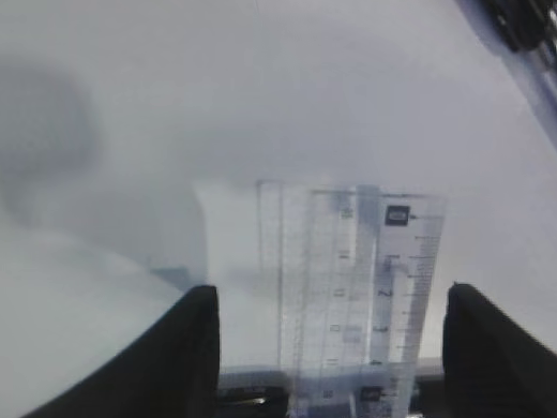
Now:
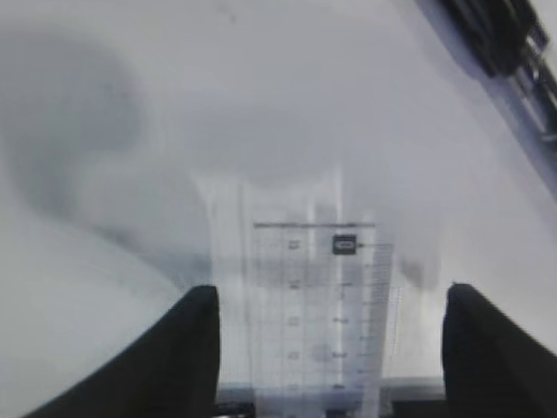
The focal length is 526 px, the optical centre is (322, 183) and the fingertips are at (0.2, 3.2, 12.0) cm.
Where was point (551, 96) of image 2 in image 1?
out of view
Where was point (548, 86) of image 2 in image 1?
out of view
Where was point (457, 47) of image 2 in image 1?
[480, 23]
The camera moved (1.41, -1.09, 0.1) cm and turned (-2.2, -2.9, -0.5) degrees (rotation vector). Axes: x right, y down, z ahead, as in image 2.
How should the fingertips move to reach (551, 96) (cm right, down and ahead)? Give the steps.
In image 1: out of view, so can't triangulate
Estimated depth ≈ 11.1 cm
Right of the camera = (x - centre x) * depth / focal length = (551 - 322) * 11.1 / 526 = 4.8 cm
Down from the camera = (y - centre y) * depth / focal length = (96 - 183) * 11.1 / 526 = -1.8 cm
From the fingertips = (right, down, depth) - fingertips = (4.8, -1.8, 11.1) - (0.2, 3.2, 12.0) = (4.6, -5.0, -0.9) cm
Between the fingers? no
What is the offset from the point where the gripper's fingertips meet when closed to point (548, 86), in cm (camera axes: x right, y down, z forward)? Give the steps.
In image 1: out of view, so can't triangulate
Estimated depth ≈ 11.0 cm
Right of the camera = (x - centre x) * depth / focal length = (548 - 322) * 11.0 / 526 = 4.7 cm
Down from the camera = (y - centre y) * depth / focal length = (86 - 183) * 11.0 / 526 = -2.0 cm
From the fingertips = (right, down, depth) - fingertips = (4.7, -2.0, 11.0) - (0.2, 3.2, 12.0) = (4.5, -5.2, -1.0) cm
Between the fingers? no
